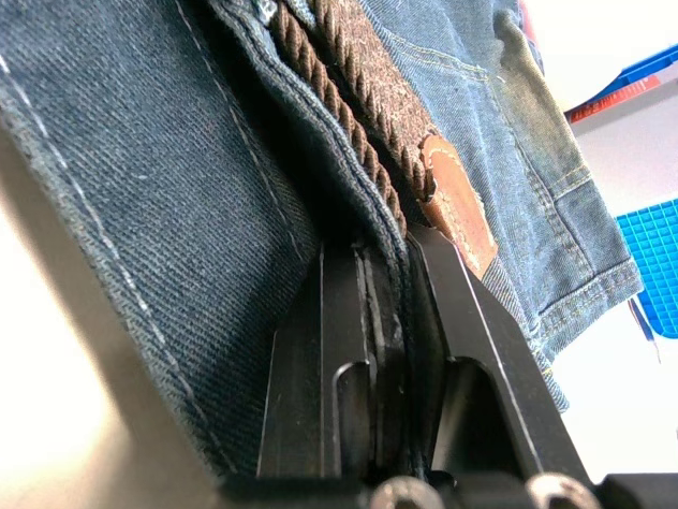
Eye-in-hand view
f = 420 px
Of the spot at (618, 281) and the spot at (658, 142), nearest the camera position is the spot at (618, 281).
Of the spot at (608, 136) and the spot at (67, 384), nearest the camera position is the spot at (67, 384).
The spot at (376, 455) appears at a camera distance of 7 cm.
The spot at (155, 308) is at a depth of 7 cm.
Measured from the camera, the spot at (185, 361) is 7 cm away.
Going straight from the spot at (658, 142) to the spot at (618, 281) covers 26 cm.
